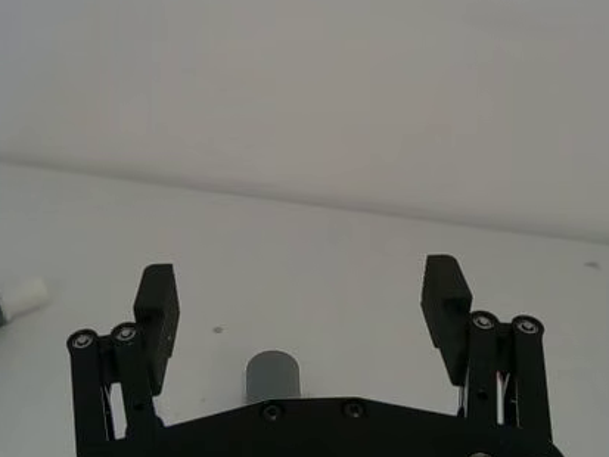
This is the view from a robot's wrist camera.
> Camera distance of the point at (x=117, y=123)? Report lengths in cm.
47.7
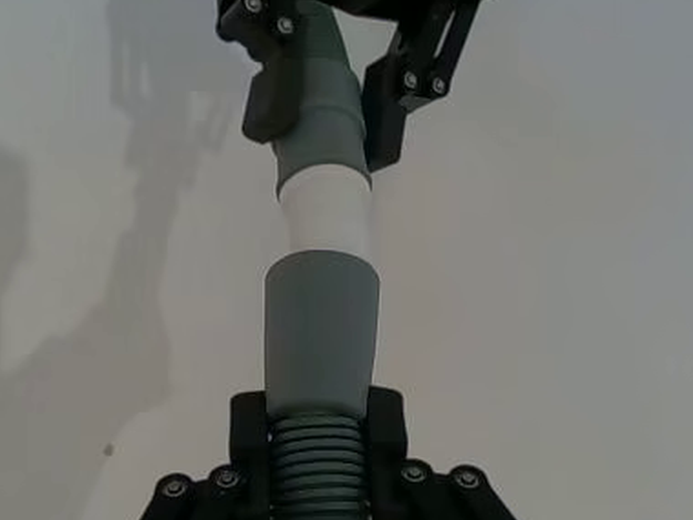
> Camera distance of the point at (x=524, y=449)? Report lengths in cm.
43.0
